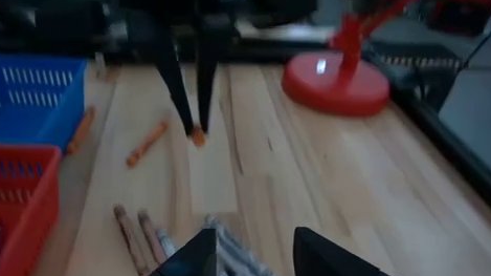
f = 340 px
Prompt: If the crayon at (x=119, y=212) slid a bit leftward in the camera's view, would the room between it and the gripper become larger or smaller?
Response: larger

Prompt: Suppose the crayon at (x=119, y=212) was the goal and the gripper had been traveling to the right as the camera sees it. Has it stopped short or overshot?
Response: overshot

